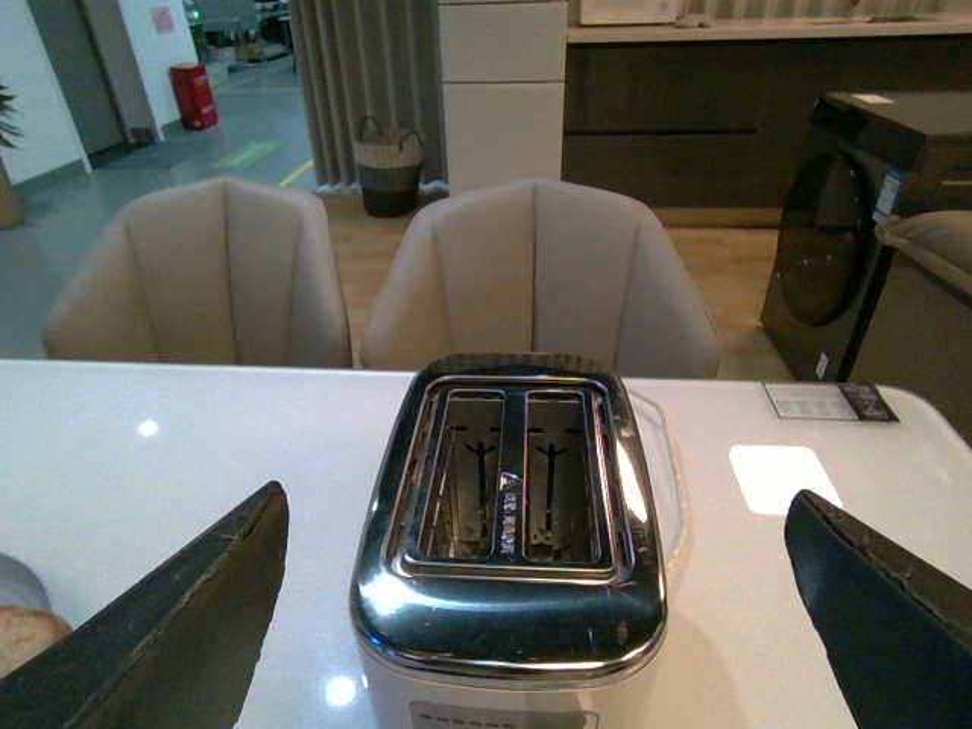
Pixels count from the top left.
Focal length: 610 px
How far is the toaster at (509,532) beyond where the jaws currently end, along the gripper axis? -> about 6.0 in
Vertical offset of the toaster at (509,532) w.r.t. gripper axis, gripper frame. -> down: 6.2 in
